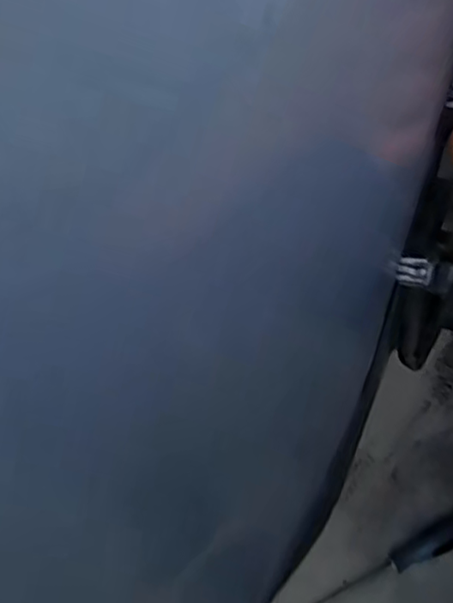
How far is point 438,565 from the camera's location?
0.74 m

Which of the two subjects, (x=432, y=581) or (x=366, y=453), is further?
(x=366, y=453)

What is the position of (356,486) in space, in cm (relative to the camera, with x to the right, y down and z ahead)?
(16.4, 23.1, 84.3)

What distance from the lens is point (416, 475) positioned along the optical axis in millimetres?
835

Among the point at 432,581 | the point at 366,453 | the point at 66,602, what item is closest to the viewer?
the point at 66,602

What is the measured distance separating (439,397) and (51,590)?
1.787ft

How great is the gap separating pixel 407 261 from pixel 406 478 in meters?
0.60

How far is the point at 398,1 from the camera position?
640 millimetres

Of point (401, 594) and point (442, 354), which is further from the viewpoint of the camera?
point (442, 354)

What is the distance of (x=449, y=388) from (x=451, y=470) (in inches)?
4.37

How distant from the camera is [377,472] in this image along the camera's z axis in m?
0.85

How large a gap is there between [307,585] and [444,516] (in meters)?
0.18

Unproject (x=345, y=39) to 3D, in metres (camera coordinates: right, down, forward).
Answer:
(0.121, -0.268, 0.656)

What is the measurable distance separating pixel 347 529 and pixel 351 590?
6.7 centimetres

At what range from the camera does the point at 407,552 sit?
0.77m

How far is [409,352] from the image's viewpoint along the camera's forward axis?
1.160 feet

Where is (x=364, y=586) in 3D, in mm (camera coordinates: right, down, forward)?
(156, 319, 766)

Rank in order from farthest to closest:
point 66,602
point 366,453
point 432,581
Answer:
point 366,453, point 432,581, point 66,602

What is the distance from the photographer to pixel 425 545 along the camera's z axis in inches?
29.85

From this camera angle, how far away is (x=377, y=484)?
0.85m

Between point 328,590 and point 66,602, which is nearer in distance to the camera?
point 66,602

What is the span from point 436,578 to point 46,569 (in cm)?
42.7

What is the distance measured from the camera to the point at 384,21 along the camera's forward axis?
2.143 feet
